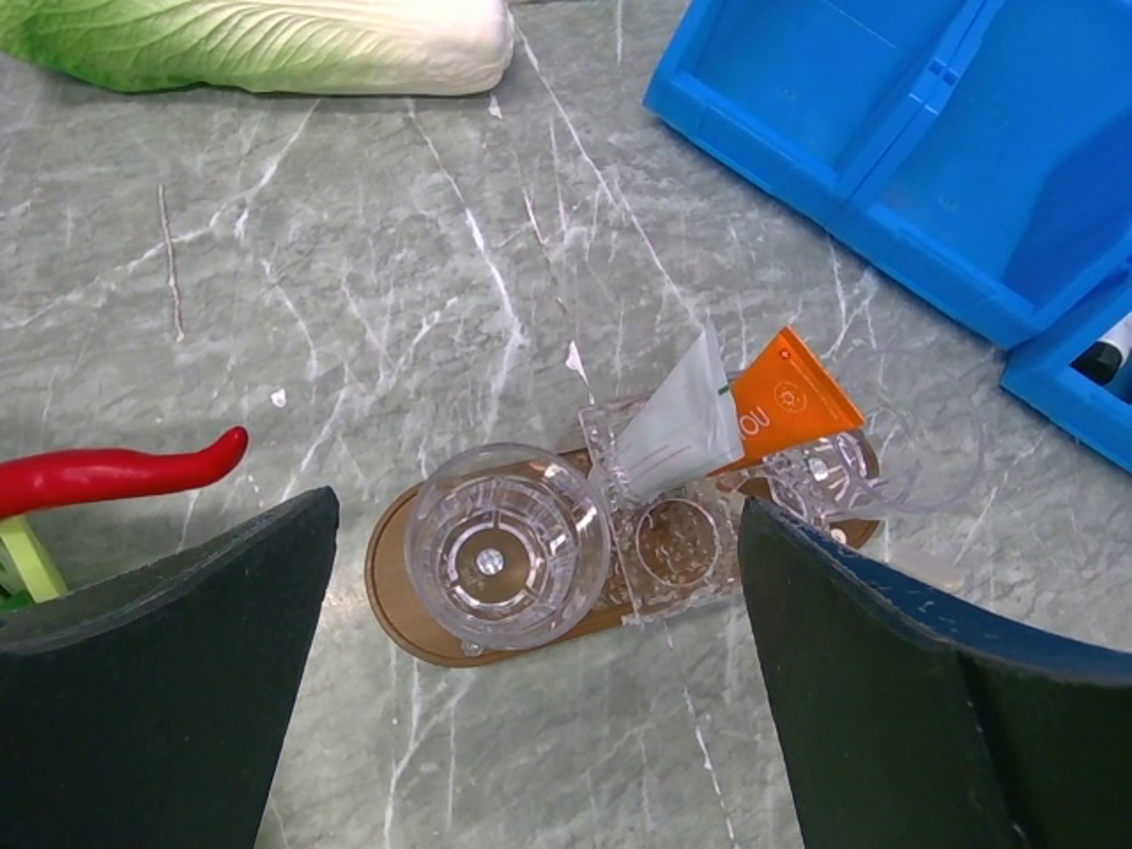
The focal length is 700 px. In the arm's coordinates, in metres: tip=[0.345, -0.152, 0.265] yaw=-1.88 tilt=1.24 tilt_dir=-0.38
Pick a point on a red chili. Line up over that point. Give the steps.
Red chili: at (108, 474)
Spot straight below the gripper: (470, 610)
Error right in the picture ≈ -0.143 m
Error up in the picture ≈ 0.036 m
Picture right, in the arm's axes = (cos(yaw), sin(yaw)) = (cos(-1.88), sin(-1.88)) = (-0.304, -0.953)
Picture up, in the arm's axes = (-sin(yaw), cos(yaw)) = (0.953, -0.304)
Move = error right * picture right + error up * picture up = -0.143 * (-0.304, -0.953) + 0.036 * (0.953, -0.304) = (0.078, 0.125) m
Goal = tip + move = (0.345, -0.152) + (0.078, 0.125) = (0.423, -0.027) m
Distance to move = sqrt(0.078^2 + 0.125^2) = 0.147 m
Already lined up (within 0.02 m)? 0.147 >= 0.02, so no
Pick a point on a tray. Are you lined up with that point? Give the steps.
Tray: at (393, 584)
Spot straight below the gripper: (470, 610)
Error right in the picture ≈ -0.040 m
Error up in the picture ≈ 0.013 m
Picture right, in the arm's axes = (cos(yaw), sin(yaw)) = (cos(-1.88), sin(-1.88)) = (-0.304, -0.953)
Picture up, in the arm's axes = (-sin(yaw), cos(yaw)) = (0.953, -0.304)
Move = error right * picture right + error up * picture up = -0.040 * (-0.304, -0.953) + 0.013 * (0.953, -0.304) = (0.025, 0.034) m
Goal = tip + move = (0.345, -0.152) + (0.025, 0.034) = (0.370, -0.118) m
Distance to move = sqrt(0.025^2 + 0.034^2) = 0.042 m
Lined up (within 0.02 m)? 0.042 >= 0.02, so no
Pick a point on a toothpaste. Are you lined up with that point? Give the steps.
Toothpaste: at (789, 404)
Spot straight below the gripper: (470, 610)
Error right in the picture ≈ 0.113 m
Error up in the picture ≈ 0.072 m
Picture right, in the arm's axes = (cos(yaw), sin(yaw)) = (cos(-1.88), sin(-1.88)) = (-0.304, -0.953)
Picture up, in the arm's axes = (-sin(yaw), cos(yaw)) = (0.953, -0.304)
Move = error right * picture right + error up * picture up = 0.113 * (-0.304, -0.953) + 0.072 * (0.953, -0.304) = (0.034, -0.130) m
Goal = tip + move = (0.345, -0.152) + (0.034, -0.130) = (0.379, -0.282) m
Distance to move = sqrt(0.034^2 + (-0.130)^2) = 0.134 m
Lined up (within 0.02 m)? 0.134 >= 0.02, so no
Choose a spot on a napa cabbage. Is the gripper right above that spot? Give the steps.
Napa cabbage: at (266, 46)
Spot straight below the gripper: (470, 610)
Error right in the picture ≈ -0.142 m
Error up in the picture ≈ 0.317 m
Picture right, in the arm's axes = (cos(yaw), sin(yaw)) = (cos(-1.88), sin(-1.88)) = (-0.304, -0.953)
Picture up, in the arm's axes = (-sin(yaw), cos(yaw)) = (0.953, -0.304)
Move = error right * picture right + error up * picture up = -0.142 * (-0.304, -0.953) + 0.317 * (0.953, -0.304) = (0.345, 0.039) m
Goal = tip + move = (0.345, -0.152) + (0.345, 0.039) = (0.690, -0.113) m
Distance to move = sqrt(0.345^2 + 0.039^2) = 0.347 m
Lined up (within 0.02 m)? 0.347 >= 0.02, so no
